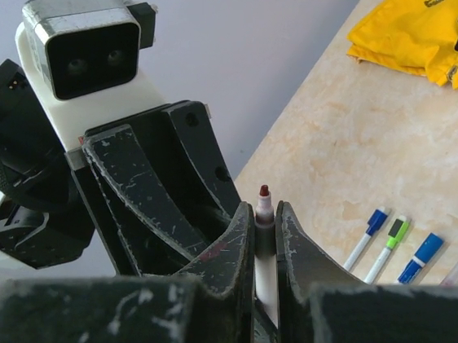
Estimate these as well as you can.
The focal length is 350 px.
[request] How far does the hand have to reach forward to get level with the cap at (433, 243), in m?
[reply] 0.091
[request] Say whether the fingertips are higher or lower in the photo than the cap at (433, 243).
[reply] higher
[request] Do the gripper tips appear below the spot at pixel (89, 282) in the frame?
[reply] no
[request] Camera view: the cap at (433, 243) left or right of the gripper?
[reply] right
